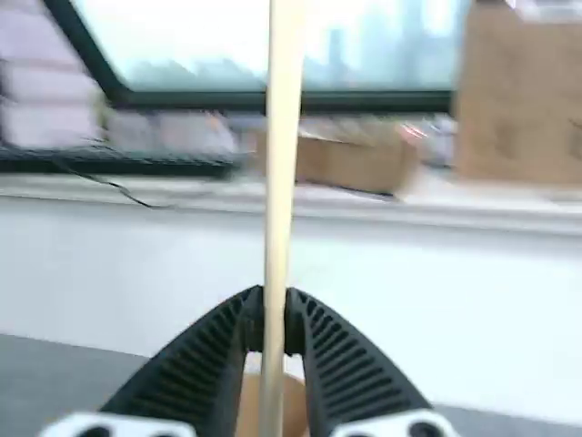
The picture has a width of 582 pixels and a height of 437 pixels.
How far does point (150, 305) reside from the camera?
0.572m

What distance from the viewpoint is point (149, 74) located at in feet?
2.868

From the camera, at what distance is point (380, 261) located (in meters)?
0.479

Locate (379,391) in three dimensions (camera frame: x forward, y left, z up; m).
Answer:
(0.084, -0.016, -0.035)

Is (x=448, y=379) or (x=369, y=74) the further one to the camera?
(x=369, y=74)

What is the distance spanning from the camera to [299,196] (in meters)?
0.455

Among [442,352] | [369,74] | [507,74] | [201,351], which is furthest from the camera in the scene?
[369,74]

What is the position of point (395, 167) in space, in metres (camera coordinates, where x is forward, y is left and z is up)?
(0.413, -0.094, 0.052)

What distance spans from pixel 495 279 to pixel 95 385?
501 mm

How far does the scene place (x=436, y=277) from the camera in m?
0.469

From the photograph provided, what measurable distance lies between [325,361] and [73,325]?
2.067 ft

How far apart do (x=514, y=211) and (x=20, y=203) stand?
0.617 meters

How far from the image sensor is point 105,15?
0.842 m

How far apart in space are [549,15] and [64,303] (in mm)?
700

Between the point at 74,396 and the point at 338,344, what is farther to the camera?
the point at 74,396

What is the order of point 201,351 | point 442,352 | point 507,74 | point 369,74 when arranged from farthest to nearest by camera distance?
point 369,74 → point 442,352 → point 507,74 → point 201,351

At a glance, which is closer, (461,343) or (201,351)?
(201,351)

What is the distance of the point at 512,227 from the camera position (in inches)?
16.29

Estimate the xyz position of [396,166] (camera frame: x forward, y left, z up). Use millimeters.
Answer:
(412, -96, 53)

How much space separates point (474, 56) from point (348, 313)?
1.052 feet

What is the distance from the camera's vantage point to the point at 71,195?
0.518 metres

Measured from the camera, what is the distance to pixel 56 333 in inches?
24.33

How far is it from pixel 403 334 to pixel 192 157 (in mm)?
330
